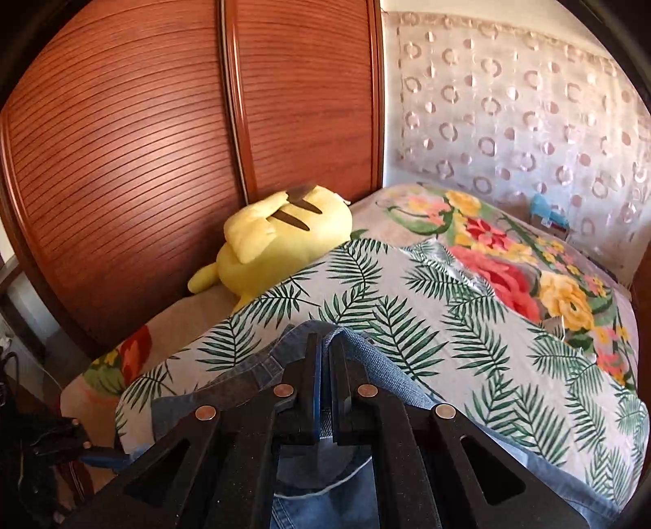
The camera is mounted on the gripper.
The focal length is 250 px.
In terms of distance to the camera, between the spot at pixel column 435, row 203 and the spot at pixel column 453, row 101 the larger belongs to the spot at pixel column 453, row 101.
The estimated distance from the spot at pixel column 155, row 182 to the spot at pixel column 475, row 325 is 0.733 meters.
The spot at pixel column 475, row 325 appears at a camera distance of 0.273 meters.
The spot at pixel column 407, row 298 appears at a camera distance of 0.320 meters.
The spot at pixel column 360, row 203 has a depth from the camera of 1.026 meters.
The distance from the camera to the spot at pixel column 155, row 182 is 0.514 meters.
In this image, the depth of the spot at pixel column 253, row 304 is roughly 0.324 meters.
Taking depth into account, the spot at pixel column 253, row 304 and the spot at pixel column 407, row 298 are 0.203 meters apart.
